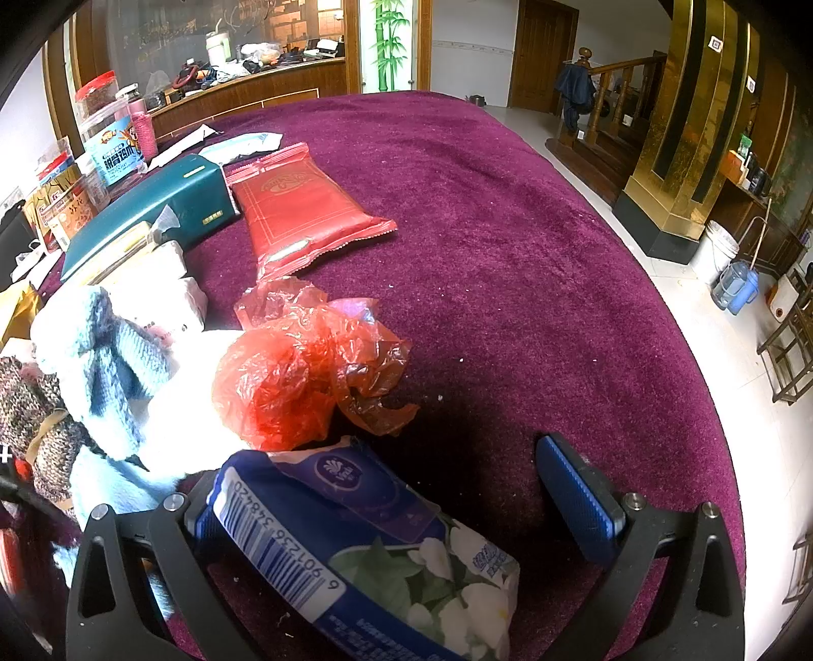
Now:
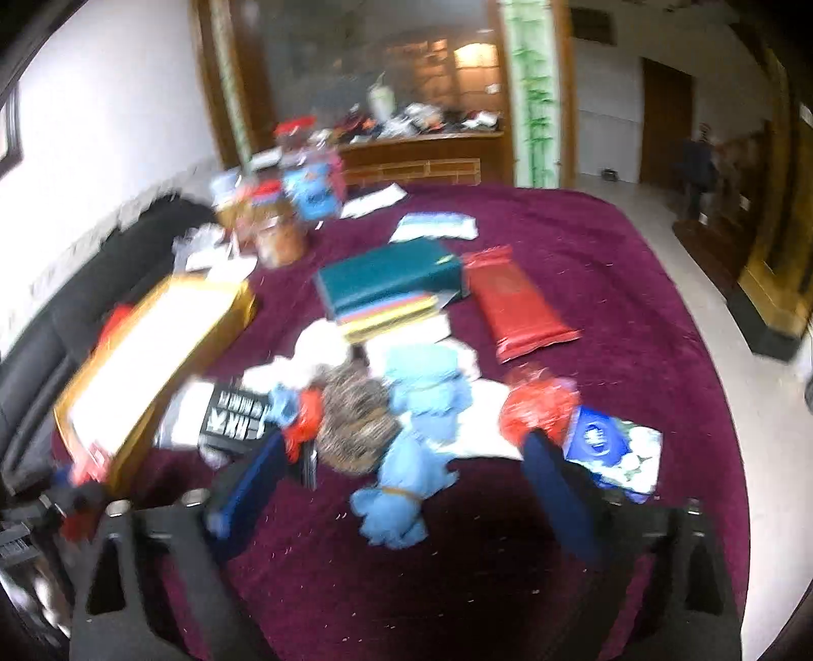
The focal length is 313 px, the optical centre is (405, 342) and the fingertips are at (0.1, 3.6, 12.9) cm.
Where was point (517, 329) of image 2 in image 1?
[282, 238]
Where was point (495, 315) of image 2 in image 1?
[254, 226]
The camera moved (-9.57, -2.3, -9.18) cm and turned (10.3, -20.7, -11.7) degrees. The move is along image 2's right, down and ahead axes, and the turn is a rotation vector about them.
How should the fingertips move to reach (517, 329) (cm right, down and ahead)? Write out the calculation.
In image 1: (282, 238)
Lens distortion: too large to triangulate
Estimated depth ≈ 26.8 cm
Right of the camera ≈ 10.0 cm
Down from the camera ≈ -1.2 cm
From the fingertips = (right, down, depth) - fingertips = (10.0, -1.2, 26.8) - (0.1, 3.6, 12.9) = (9.9, -4.8, 13.9) cm
Between the fingers? no
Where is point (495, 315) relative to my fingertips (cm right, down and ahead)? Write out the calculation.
In image 1: (254, 226)
Lens distortion: too large to triangulate
Estimated depth ≈ 28.7 cm
Right of the camera ≈ 8.5 cm
Down from the camera ≈ -2.6 cm
From the fingertips = (right, down, depth) - fingertips = (8.5, -2.6, 28.7) - (0.1, 3.6, 12.9) = (8.4, -6.2, 15.8) cm
Between the fingers? no
